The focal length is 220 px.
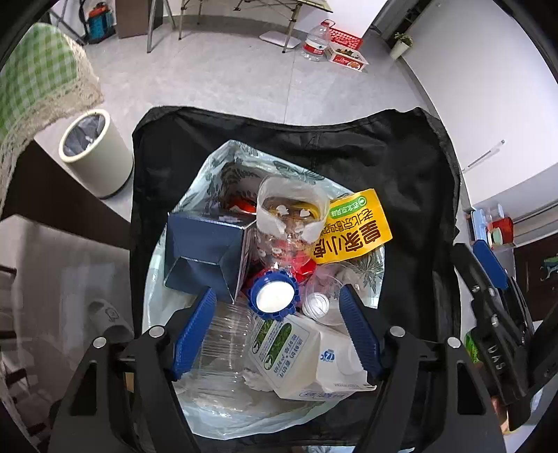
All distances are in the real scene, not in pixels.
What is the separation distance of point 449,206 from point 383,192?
0.352 ft

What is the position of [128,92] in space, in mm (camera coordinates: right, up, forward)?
(-813, 787, 773)

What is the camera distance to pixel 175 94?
83.6 cm

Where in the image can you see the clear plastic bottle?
(289, 223)

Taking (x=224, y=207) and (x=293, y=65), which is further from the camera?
(x=293, y=65)

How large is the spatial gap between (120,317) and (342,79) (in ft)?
6.034

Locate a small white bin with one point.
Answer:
(93, 153)

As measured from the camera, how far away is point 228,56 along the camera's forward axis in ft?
3.258

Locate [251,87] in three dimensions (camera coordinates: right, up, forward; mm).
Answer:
(-133, 797, 957)

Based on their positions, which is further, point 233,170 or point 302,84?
point 302,84

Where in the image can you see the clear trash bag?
(210,181)

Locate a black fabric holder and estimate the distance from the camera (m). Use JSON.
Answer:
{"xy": [384, 163], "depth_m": 0.277}

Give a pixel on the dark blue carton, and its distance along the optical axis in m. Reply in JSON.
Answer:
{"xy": [206, 251], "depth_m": 0.143}

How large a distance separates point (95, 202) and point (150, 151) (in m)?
0.135

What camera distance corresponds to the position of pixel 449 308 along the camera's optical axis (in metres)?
0.183

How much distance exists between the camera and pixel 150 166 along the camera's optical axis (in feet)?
0.932

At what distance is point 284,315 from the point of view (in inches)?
7.75

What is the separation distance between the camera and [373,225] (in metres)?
0.185

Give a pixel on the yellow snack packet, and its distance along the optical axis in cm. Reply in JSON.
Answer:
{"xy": [352, 226], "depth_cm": 19.6}

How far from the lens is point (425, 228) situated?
232mm

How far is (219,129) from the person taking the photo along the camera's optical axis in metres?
0.289

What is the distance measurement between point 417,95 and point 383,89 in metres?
0.734

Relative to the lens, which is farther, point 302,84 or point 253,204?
point 302,84
